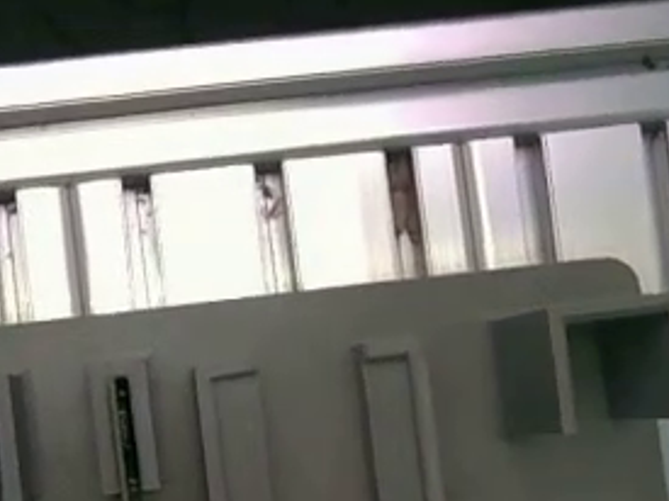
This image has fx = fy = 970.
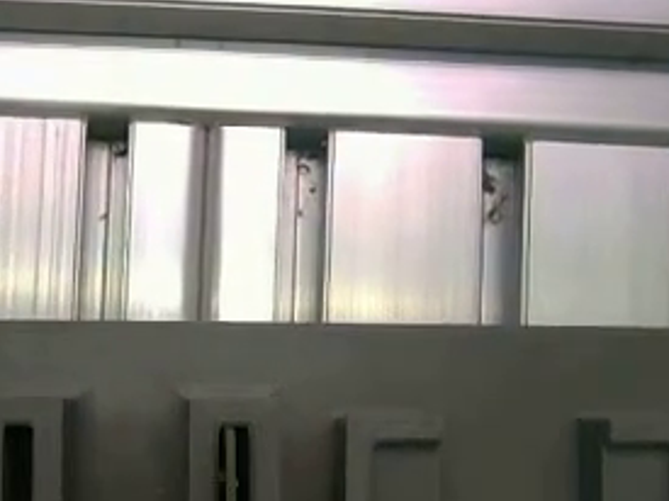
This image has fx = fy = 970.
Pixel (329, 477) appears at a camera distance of 181 millimetres.
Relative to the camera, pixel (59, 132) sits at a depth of 191 millimetres.
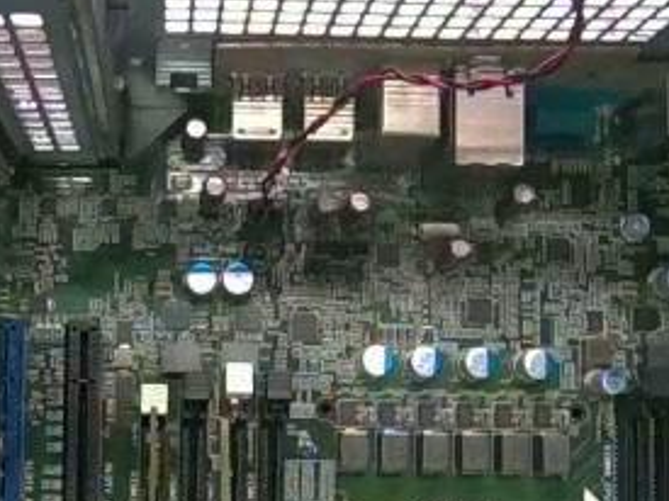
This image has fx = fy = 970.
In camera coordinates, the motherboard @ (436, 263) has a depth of 264 millimetres.
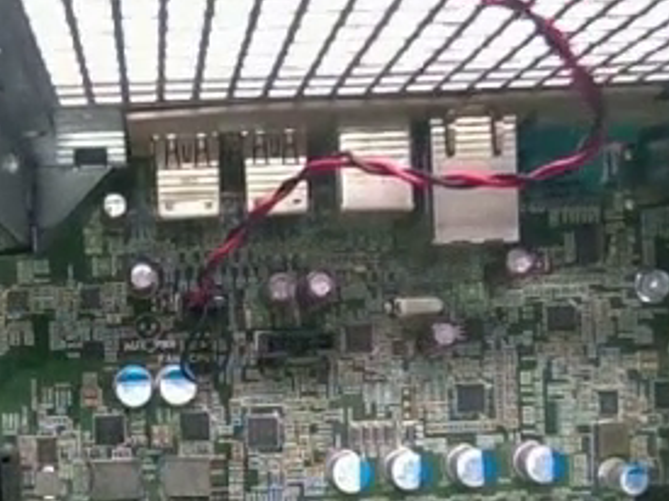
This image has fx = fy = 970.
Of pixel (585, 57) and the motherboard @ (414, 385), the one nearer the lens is pixel (585, 57).
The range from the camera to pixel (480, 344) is 220 millimetres.
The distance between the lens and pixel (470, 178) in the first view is 308 millimetres.
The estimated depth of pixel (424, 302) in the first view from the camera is 290 millimetres.
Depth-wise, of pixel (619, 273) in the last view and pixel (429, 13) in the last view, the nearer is pixel (429, 13) in the last view.
